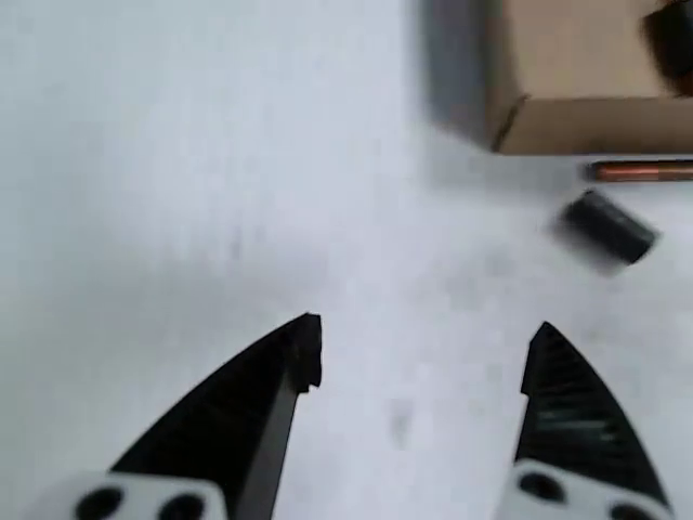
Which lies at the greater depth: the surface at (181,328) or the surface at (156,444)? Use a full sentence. In this photo, of the surface at (181,328) and the surface at (156,444), the more distant one is the surface at (181,328).
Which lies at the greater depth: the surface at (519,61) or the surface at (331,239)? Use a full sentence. In this photo, of the surface at (519,61) and the surface at (331,239), the more distant one is the surface at (331,239).
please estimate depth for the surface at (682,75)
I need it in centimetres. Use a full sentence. As far as I can tell, the surface at (682,75) is 23.3 cm from the camera.
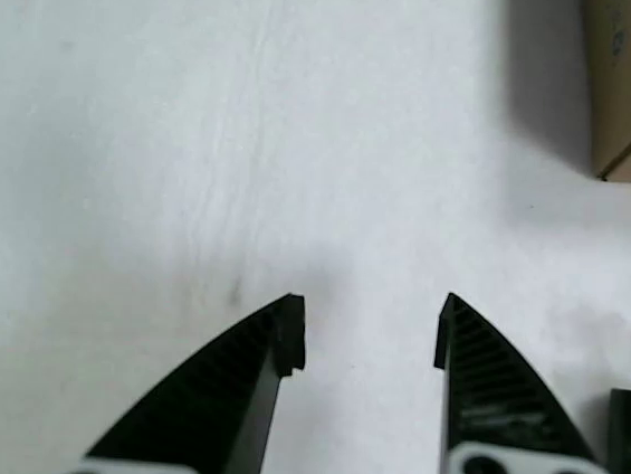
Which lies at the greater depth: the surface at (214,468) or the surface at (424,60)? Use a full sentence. In this photo, of the surface at (214,468) and the surface at (424,60), the more distant one is the surface at (424,60).
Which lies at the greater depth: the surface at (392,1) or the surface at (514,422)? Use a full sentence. In this photo, of the surface at (392,1) and the surface at (514,422), the more distant one is the surface at (392,1).
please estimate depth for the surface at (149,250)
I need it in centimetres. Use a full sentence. As far as I can tell, the surface at (149,250) is 18.7 cm from the camera.
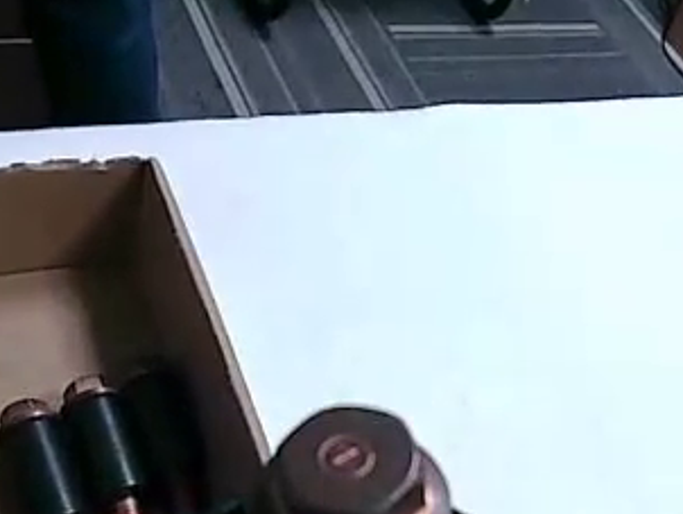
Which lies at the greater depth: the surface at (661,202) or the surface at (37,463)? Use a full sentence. In this photo, of the surface at (661,202) and the surface at (37,463), the more distant one is the surface at (661,202).
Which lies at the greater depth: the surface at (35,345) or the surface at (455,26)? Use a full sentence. In this photo, of the surface at (35,345) and the surface at (455,26), the more distant one is the surface at (455,26).
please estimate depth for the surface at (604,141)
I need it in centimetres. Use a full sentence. As far as I can tell, the surface at (604,141) is 52.1 cm from the camera.
